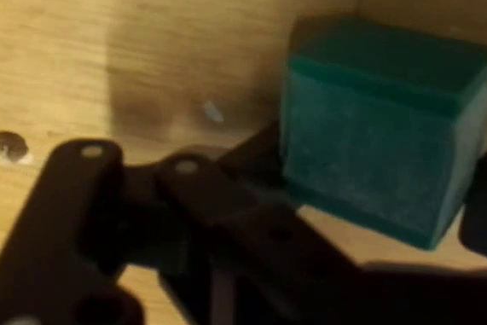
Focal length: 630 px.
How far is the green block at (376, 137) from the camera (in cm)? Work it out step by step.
Actual size ~ 4.4 cm
Edge pixels: (356, 224), (402, 28)
Size in pixels = sqrt((402 - 356)**2 + (224 - 28)**2) = 201 px
Distance = focal length * actual size / size in pixels = 630 * 4.4 / 201 = 13.8 cm
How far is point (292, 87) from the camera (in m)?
0.13
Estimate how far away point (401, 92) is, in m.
0.12
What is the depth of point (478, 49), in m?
0.14
